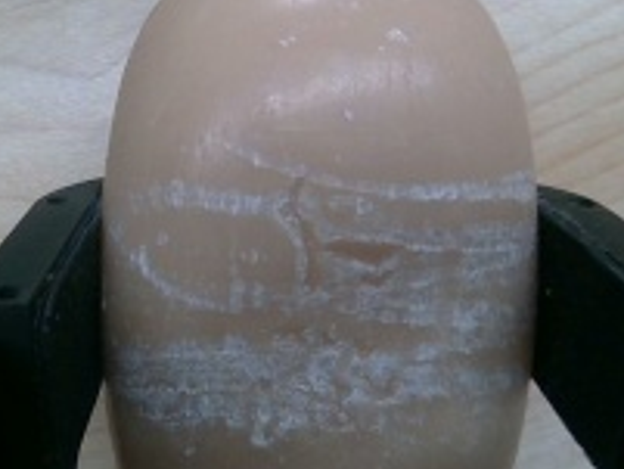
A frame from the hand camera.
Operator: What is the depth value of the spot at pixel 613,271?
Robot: about 0.076 metres
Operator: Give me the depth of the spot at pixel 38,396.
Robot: about 0.068 metres
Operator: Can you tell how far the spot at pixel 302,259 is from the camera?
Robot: about 0.075 metres
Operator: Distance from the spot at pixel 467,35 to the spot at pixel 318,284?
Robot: about 0.035 metres
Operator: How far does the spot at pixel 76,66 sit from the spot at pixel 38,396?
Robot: about 0.076 metres
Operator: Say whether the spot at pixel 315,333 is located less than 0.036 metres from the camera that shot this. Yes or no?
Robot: no
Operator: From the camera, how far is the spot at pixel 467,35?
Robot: about 0.082 metres
